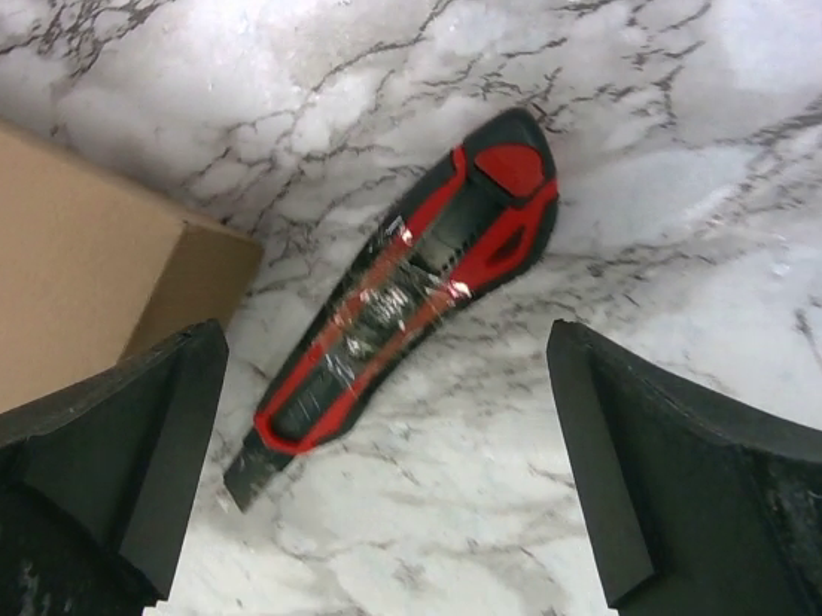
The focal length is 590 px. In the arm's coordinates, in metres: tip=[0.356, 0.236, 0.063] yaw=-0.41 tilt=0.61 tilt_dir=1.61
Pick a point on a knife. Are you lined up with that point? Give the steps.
Knife: at (417, 289)
Going straight down, the gripper lands at: (413, 301)
Offset right in the picture ≈ 0.002 m
Offset up in the picture ≈ 0.004 m
Picture right, in the arm's axes = (cos(yaw), sin(yaw)) = (cos(-0.41), sin(-0.41)) = (0.917, -0.399)
Picture up, in the arm's axes = (-sin(yaw), cos(yaw)) = (0.399, 0.917)
Move = offset right · picture right + offset up · picture up = 0.002 · (0.917, -0.399) + 0.004 · (0.399, 0.917) = (0.003, 0.003) m
Goal = tip + move = (0.356, 0.236) + (0.003, 0.003) = (0.359, 0.239) m
Length of the move = √(0.003² + 0.003²) = 0.004 m
Lined up (within 0.02 m)? 0.004 < 0.02, so yes
